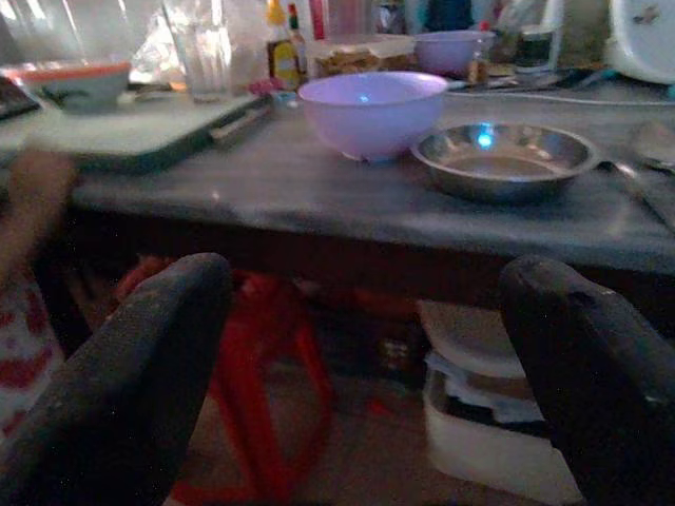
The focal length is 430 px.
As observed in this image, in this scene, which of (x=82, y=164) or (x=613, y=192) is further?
(x=82, y=164)

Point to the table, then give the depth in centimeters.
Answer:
(316, 210), 32.6 centimeters

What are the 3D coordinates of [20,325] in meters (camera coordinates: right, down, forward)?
(-0.341, 0.079, 0.438)

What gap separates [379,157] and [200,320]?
0.34m

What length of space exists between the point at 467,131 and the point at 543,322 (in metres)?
0.33

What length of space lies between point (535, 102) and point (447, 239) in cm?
32.2

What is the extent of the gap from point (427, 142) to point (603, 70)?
403 millimetres

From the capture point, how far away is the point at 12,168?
1.242ft

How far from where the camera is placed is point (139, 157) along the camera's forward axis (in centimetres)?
40.7

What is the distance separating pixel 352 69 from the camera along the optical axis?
655 mm

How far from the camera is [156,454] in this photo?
0.213ft

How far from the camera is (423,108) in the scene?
1.200ft

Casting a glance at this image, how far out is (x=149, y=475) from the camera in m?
0.06

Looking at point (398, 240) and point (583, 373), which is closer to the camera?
point (583, 373)

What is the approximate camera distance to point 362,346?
97.5 centimetres

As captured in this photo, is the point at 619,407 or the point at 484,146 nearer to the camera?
the point at 619,407

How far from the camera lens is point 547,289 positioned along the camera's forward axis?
0.08m

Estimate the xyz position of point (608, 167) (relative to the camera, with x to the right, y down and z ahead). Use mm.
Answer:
(213, -67, 344)
